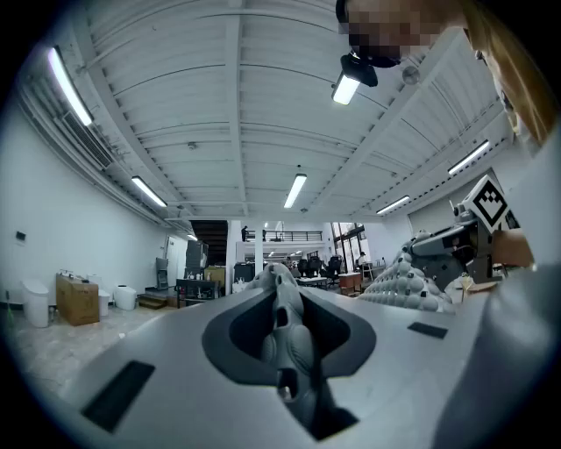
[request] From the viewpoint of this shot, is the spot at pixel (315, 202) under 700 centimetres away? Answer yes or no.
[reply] Yes
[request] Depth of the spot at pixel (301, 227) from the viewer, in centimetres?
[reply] Its depth is about 426.3 centimetres.
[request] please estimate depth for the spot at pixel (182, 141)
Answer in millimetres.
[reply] 1367 millimetres or so.
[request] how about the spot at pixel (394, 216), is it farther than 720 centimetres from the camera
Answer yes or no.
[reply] No
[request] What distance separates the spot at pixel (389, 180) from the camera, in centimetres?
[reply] Roughly 227.5 centimetres.
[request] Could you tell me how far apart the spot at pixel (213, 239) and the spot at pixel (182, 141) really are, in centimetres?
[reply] About 271.0 centimetres, straight-line.
